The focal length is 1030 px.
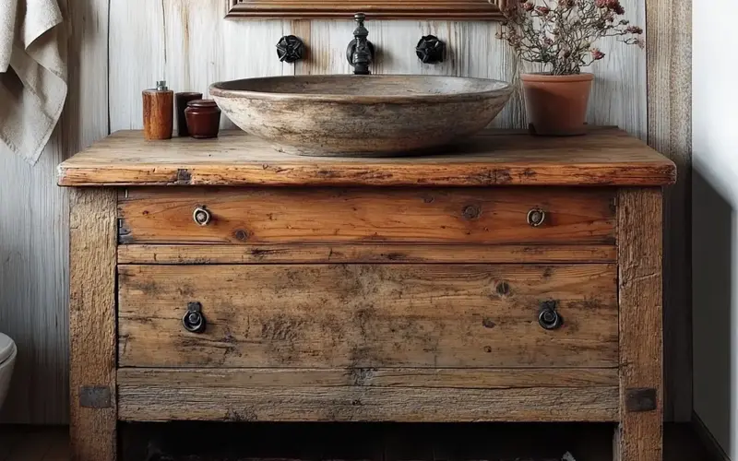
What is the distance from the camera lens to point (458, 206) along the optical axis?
197cm

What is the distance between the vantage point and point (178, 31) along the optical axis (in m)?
2.40

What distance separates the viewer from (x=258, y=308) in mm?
2006

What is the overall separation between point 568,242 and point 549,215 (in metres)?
0.07

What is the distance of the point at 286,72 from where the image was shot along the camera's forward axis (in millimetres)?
2418

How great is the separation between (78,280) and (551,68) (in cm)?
117

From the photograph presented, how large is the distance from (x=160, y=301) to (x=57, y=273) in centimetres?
58

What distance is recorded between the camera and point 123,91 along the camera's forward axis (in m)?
2.42

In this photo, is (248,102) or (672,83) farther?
(672,83)

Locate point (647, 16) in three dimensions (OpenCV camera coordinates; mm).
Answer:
(643, -496, 2381)

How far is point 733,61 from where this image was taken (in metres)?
2.06

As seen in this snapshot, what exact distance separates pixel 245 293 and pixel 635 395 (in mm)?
782

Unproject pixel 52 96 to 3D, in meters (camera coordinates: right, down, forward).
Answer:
(-0.72, -0.30, 2.34)

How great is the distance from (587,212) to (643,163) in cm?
14

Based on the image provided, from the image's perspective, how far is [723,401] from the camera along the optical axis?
220cm

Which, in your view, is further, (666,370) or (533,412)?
(666,370)

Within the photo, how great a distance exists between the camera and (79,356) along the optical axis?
2.02m

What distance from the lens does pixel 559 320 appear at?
1992 millimetres

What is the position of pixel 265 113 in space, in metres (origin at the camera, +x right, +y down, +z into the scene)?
(-0.19, -0.22, 1.93)

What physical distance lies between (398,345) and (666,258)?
797 mm

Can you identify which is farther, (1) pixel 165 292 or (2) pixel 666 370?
(2) pixel 666 370
